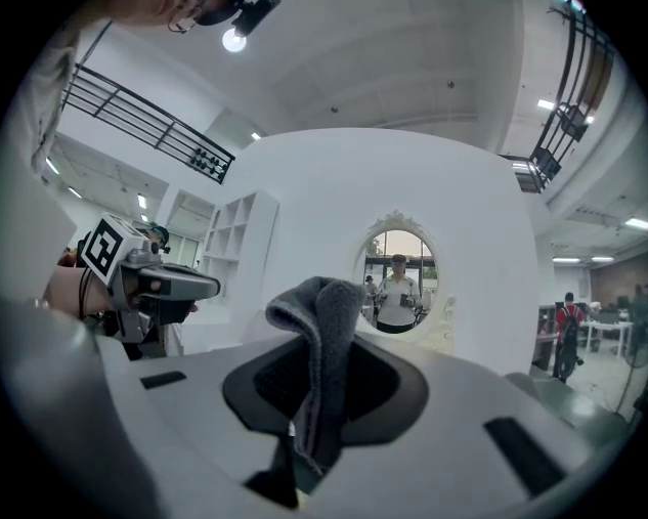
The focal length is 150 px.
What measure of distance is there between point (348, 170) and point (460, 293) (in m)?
1.06

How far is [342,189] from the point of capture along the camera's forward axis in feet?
3.42

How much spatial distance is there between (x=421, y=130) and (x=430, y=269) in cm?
458.7

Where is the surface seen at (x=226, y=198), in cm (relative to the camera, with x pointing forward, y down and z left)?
(237.2, -108.0, 172.6)

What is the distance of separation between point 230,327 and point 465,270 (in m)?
1.55

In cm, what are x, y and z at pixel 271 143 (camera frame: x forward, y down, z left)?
(199.7, -179.2, 82.0)

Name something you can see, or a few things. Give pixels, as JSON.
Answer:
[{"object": "oval mirror", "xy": [398, 279]}]

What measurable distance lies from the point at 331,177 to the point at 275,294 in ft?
3.35

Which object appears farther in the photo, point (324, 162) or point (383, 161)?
point (324, 162)

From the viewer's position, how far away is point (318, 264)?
39.82 inches

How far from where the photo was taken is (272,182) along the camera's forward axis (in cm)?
160.7

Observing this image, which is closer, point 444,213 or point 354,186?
point 444,213

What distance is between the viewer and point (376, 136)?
1.01 m

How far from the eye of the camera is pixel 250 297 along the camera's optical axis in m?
1.22

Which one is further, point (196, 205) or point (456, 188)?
point (196, 205)

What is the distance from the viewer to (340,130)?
1258 millimetres

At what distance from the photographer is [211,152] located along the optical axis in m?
2.53

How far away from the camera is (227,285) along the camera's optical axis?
5.183 feet
